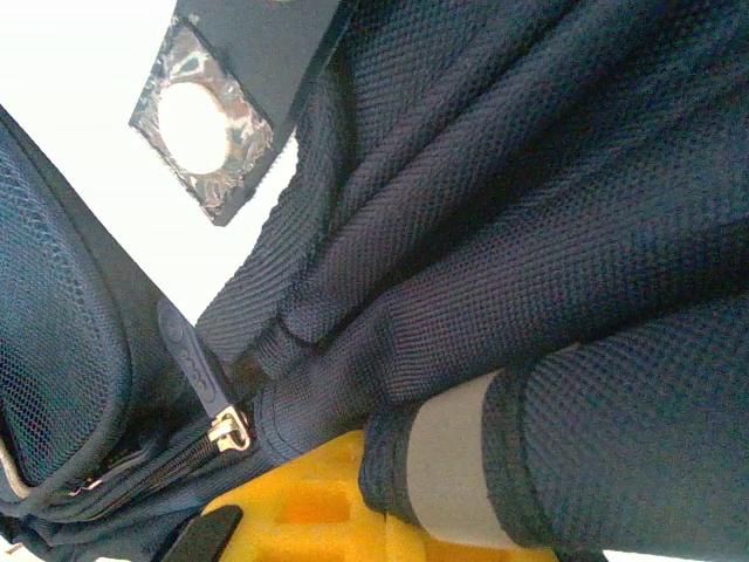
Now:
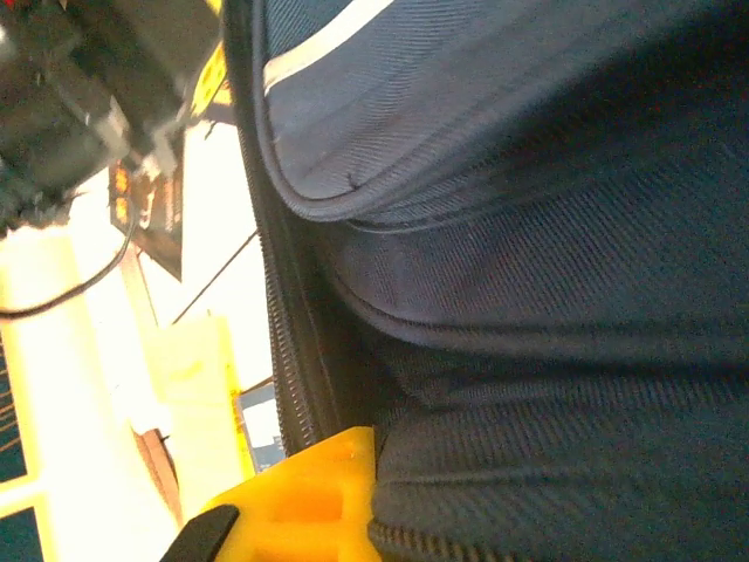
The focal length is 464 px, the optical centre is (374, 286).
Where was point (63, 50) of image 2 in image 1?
out of view
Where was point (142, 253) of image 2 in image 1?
out of view
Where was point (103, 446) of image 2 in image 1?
out of view
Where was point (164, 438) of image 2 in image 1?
out of view
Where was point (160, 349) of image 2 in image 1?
out of view
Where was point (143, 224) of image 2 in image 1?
out of view
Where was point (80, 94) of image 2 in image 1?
out of view
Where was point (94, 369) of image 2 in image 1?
out of view
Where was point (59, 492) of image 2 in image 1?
out of view
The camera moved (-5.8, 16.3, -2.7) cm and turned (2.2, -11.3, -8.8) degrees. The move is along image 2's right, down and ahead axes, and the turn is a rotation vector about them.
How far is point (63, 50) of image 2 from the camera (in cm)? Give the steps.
Match in image 1: out of view, so can't triangulate
Depth ≈ 15.6 cm
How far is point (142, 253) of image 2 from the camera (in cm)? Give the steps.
Match in image 1: out of view, so can't triangulate
Depth ≈ 51.4 cm
